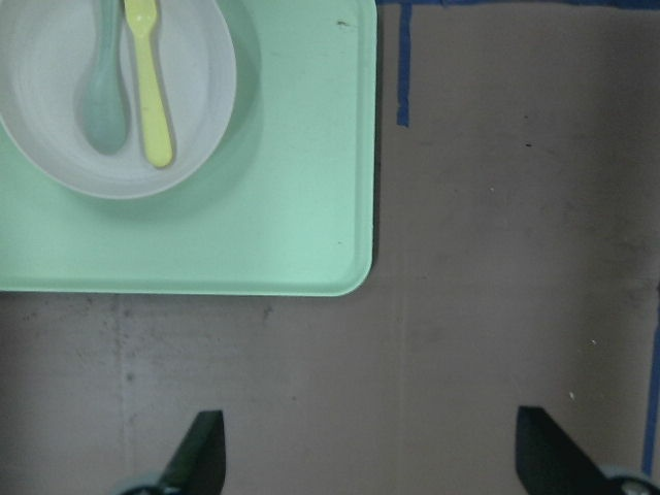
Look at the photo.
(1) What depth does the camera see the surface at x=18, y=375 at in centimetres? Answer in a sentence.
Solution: The surface at x=18, y=375 sits about 43.3 centimeters away.
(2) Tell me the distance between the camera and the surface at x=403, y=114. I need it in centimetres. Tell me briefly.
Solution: Estimated at 40.8 centimeters.
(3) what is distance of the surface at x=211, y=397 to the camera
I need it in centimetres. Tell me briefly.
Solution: Somewhere near 43.6 centimeters.
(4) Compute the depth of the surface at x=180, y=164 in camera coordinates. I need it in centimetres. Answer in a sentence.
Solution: The surface at x=180, y=164 sits about 40.8 centimeters away.
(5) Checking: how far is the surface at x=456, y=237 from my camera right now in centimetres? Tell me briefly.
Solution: Roughly 42.1 centimeters from the viewpoint.
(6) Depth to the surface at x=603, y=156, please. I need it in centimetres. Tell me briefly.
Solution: Estimated at 41.4 centimeters.
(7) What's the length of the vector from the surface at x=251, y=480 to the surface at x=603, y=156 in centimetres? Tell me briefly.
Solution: About 43.2 centimeters apart.
